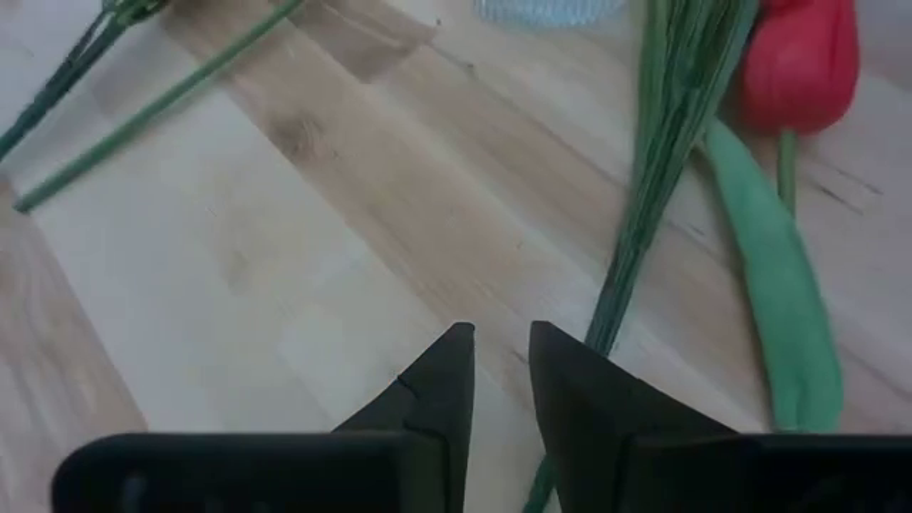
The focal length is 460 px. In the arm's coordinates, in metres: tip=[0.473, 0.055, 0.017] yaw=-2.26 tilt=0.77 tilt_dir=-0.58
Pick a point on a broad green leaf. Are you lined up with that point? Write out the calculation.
Broad green leaf: pixel (764, 271)
Where the gripper would land if lowered vertically: (503, 361)
Offset right in the picture ≈ 0.076 m
Offset up in the picture ≈ 0.024 m
Picture right, in the arm's axes = (cos(yaw), sin(yaw)) = (cos(-2.26), sin(-2.26)) = (-0.636, -0.772)
Picture up, in the arm's axes = (-sin(yaw), cos(yaw)) = (0.772, -0.636)
Move = offset right · picture right + offset up · picture up = 0.076 · (-0.636, -0.772) + 0.024 · (0.772, -0.636) = (-0.030, -0.074) m
Goal = tip + move = (0.473, 0.055) + (-0.030, -0.074) = (0.443, -0.019) m
Distance to move = √((-0.030)² + (-0.074)²) = 0.080 m
Lined up (within 0.02 m)? 0.080 ≥ 0.02, so no
